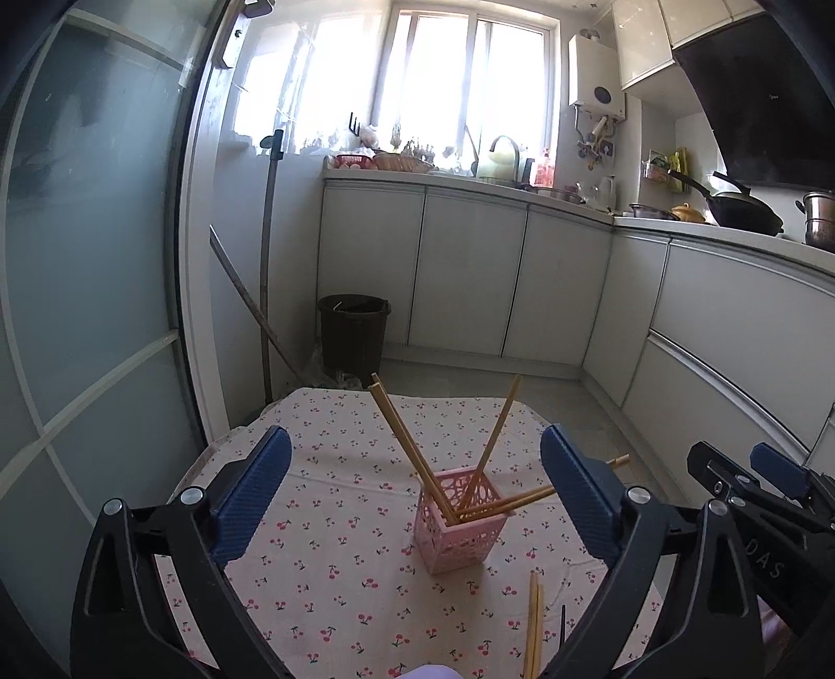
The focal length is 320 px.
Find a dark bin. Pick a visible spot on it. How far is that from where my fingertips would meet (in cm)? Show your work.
Where the fingertips would meet: at (416, 425), depth ≈ 13.1 cm
Dark bin: at (352, 319), depth ≈ 101.7 cm
Forward = object depth − fingertip depth = 101.7 − 13.1 = 88.6 cm
Right of the fingertips ≈ -20.7 cm
Down from the fingertips ≈ -10.5 cm
Straight-line distance = √(forward² + right² + down²) = √(88.6² + (-20.7)² + (-10.5)²) = 91.6 cm
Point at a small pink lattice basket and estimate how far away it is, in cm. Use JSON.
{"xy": [448, 548], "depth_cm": 26.5}
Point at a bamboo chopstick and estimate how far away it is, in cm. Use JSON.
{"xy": [502, 416], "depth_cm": 33.9}
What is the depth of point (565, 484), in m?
0.09
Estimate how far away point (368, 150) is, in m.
1.26
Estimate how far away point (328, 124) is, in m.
1.01
